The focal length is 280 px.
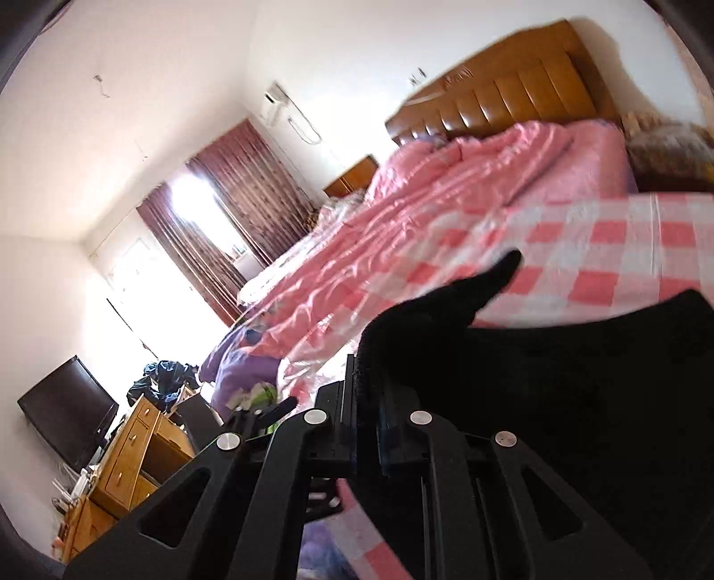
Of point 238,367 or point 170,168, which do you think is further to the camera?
point 170,168

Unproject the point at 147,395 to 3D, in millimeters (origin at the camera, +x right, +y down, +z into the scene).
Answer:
(-2447, 1152, 2343)

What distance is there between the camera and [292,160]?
3968mm

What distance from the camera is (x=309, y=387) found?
463mm

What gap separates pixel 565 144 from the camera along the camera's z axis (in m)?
0.732

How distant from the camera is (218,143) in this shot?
138.93 inches

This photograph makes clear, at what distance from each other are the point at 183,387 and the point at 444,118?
11.867ft

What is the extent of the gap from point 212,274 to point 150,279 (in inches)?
41.56

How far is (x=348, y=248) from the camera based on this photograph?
119.7 centimetres

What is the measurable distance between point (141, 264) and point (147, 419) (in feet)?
9.201

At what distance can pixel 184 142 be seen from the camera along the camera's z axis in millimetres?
3167

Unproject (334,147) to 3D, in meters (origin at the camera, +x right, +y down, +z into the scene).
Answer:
(-0.297, -1.822, 3.024)

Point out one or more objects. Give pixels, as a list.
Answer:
- pants (534, 379)

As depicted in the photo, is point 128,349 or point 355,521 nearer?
point 355,521

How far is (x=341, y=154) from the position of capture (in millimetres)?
3029

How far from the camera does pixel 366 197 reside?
184.2 centimetres

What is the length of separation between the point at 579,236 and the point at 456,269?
0.737ft

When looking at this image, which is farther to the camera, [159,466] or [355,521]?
[159,466]
